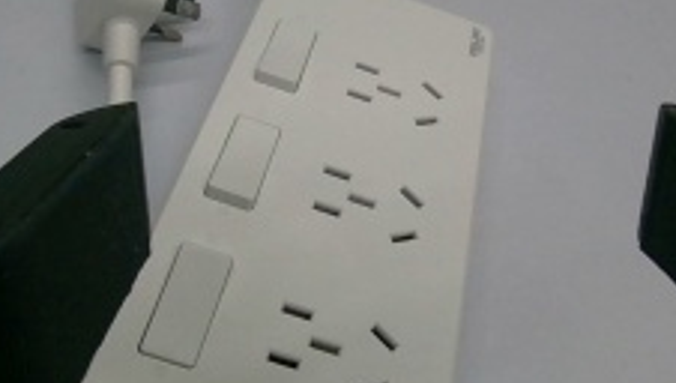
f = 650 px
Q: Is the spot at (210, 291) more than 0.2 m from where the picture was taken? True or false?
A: False.
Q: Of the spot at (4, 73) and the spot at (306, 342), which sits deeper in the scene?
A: The spot at (4, 73).
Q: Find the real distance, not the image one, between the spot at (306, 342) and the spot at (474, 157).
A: 0.083 m.
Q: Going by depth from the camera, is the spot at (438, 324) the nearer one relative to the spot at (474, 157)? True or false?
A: True.
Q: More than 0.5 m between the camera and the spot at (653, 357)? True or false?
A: False.
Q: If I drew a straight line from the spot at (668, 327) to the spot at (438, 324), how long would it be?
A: 0.100 m.
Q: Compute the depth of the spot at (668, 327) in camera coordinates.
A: 0.225 m.
